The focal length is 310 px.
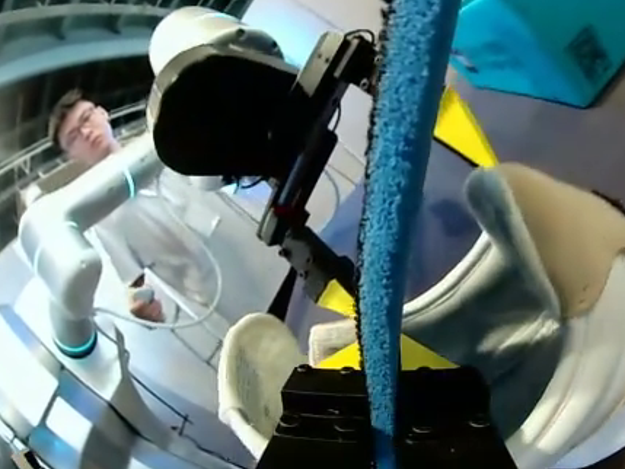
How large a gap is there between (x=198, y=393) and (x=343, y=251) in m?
1.997

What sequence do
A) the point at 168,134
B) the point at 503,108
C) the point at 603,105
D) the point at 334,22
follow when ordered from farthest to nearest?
1. the point at 334,22
2. the point at 503,108
3. the point at 603,105
4. the point at 168,134

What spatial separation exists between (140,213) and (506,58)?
867mm

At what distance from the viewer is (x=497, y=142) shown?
30.3cm

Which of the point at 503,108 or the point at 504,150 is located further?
the point at 503,108

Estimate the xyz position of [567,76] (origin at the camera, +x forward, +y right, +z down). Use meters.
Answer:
(0.173, 0.214, -0.143)

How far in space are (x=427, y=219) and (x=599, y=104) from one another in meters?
0.248

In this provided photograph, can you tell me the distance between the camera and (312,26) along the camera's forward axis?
59.98 inches

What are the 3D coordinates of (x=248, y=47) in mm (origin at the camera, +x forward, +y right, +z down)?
(200, -57, -139)

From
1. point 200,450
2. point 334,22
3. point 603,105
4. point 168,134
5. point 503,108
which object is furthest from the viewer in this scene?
point 334,22

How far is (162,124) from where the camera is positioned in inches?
4.97

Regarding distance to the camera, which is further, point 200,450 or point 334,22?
point 334,22

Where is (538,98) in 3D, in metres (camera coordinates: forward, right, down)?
(0.264, 0.258, -0.165)

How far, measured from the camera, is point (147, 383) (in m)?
1.811

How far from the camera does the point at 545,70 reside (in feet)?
0.638

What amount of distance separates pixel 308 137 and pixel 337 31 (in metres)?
1.739

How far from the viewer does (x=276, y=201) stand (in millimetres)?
190

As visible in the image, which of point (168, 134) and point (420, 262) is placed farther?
point (420, 262)

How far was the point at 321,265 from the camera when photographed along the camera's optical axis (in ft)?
0.536

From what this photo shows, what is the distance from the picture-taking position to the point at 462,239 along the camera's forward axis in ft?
0.886

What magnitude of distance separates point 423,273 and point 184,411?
2266 millimetres

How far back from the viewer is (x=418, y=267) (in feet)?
1.042

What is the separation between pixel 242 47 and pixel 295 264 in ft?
0.538
